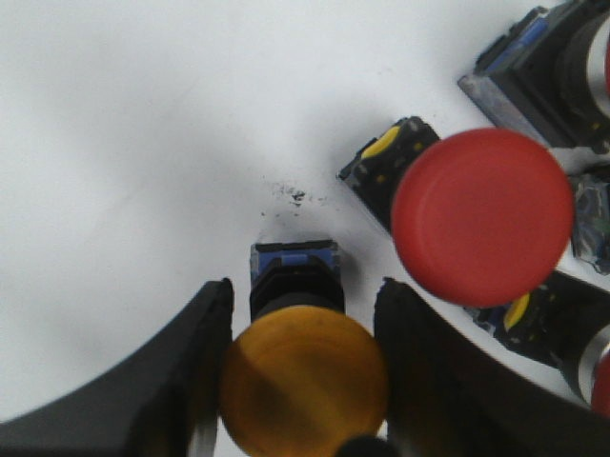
Give your best guess for how wide the red button located at (483, 207) is. In m, please. Number only.
0.037

i need the depth for the red button located at (483, 207)
In m, please. Number only.
0.096

